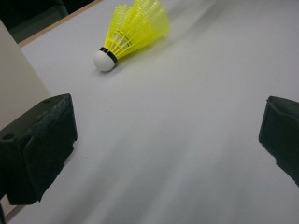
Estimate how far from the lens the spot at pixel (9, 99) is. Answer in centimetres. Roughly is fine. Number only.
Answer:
13
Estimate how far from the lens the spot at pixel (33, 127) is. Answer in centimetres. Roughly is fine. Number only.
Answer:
7
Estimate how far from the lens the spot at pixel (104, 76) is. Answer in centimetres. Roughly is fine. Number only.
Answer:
26
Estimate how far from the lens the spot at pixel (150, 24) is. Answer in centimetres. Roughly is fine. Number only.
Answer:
27
